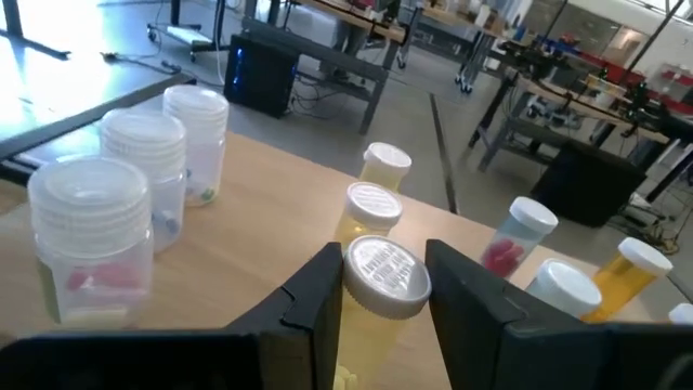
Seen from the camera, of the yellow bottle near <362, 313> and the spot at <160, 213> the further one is the spot at <160, 213>.
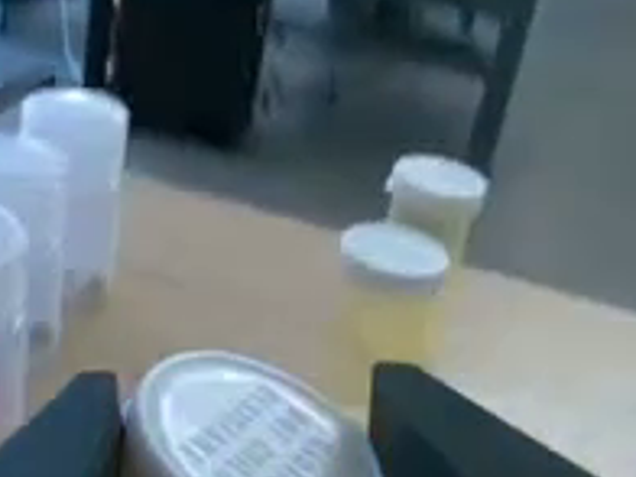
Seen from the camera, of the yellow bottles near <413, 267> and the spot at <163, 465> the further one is the yellow bottles near <413, 267>.
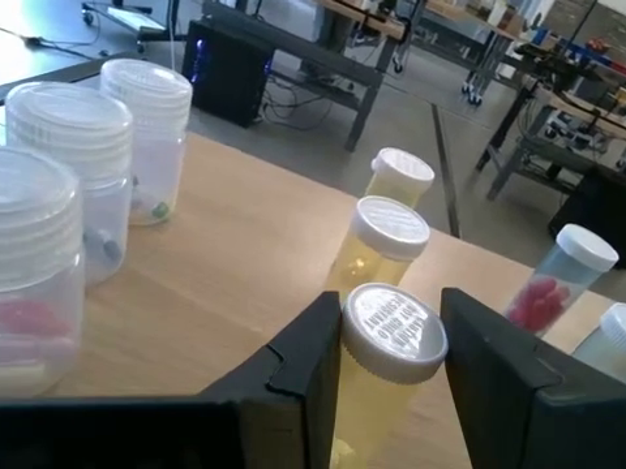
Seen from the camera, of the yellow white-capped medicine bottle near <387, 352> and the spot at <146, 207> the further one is the spot at <146, 207>.
